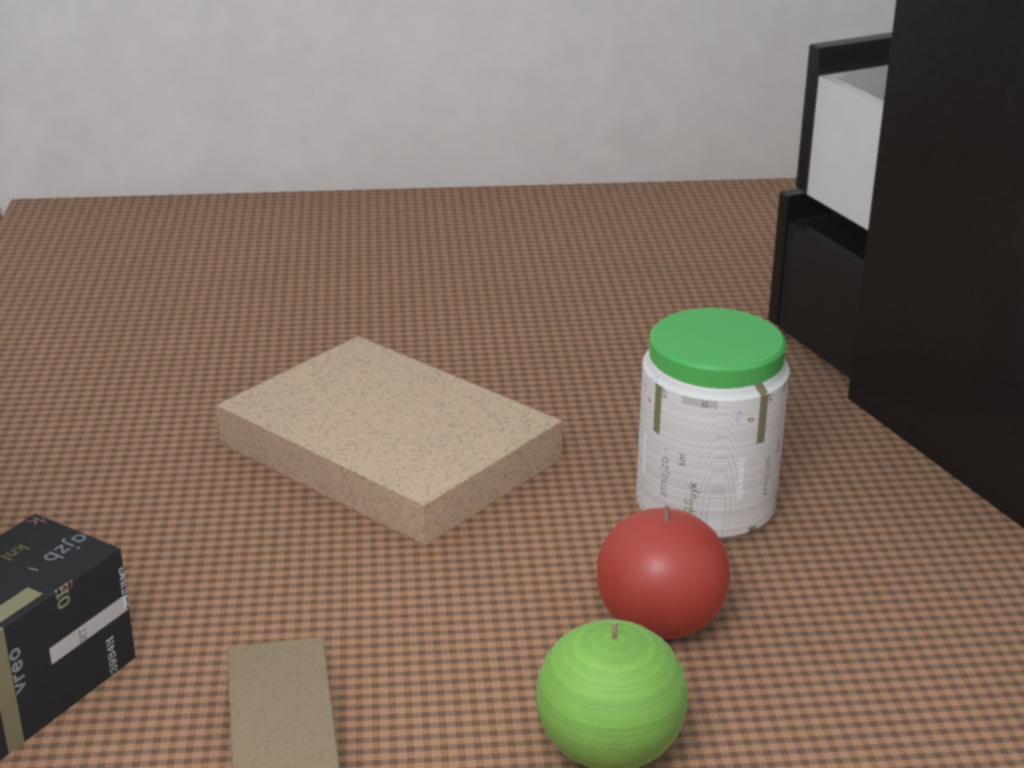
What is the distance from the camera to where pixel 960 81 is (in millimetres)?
962

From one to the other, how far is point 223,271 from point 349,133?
215 millimetres

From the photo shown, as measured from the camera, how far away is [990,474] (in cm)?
101.1

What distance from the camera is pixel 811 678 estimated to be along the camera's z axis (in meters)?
0.863

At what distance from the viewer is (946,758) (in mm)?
808

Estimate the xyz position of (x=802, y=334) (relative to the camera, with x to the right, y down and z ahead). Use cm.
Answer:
(22.0, -3.8, 119.7)

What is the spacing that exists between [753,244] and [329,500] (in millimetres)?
529

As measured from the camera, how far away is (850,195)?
1.106m

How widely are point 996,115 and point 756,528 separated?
11.31 inches

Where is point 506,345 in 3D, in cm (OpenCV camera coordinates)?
(-0.4, -3.0, 121.0)

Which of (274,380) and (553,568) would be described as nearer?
(553,568)

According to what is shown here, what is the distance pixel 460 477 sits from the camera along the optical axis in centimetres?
98.5

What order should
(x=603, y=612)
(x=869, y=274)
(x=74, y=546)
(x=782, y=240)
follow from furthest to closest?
(x=782, y=240) > (x=869, y=274) > (x=603, y=612) > (x=74, y=546)

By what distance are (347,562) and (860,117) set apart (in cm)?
46.1

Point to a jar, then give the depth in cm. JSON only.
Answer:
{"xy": [713, 418], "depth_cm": 93.2}

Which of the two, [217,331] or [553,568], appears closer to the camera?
[553,568]

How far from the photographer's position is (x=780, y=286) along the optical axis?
1.208m

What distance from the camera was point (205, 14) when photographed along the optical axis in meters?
1.399
